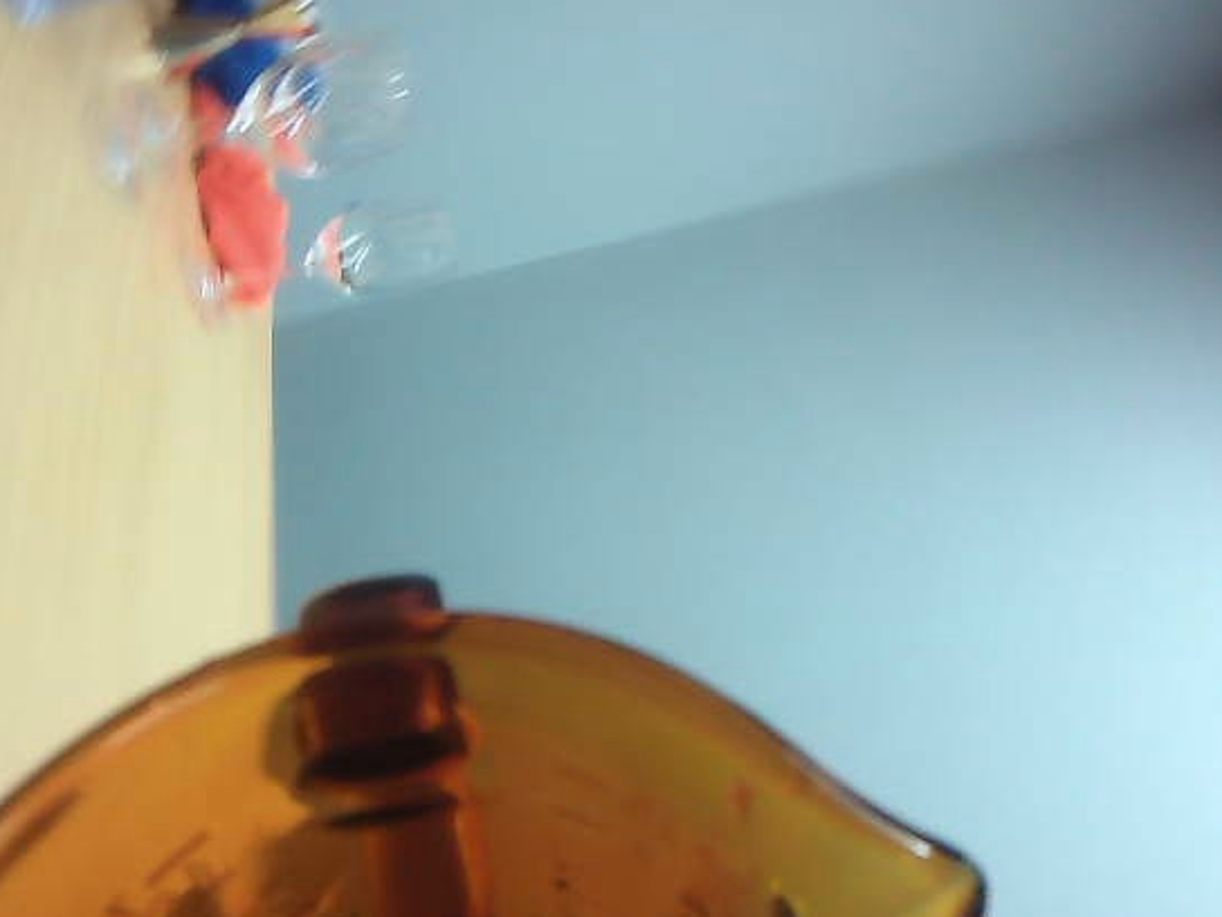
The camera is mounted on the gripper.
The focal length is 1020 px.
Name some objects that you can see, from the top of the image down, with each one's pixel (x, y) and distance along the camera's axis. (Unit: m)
1. clear drinking glass: [326, 104], 0.745 m
2. clear drinking glass: [140, 124], 0.756 m
3. red cloth: [243, 216], 0.869 m
4. clear drinking glass: [371, 246], 0.819 m

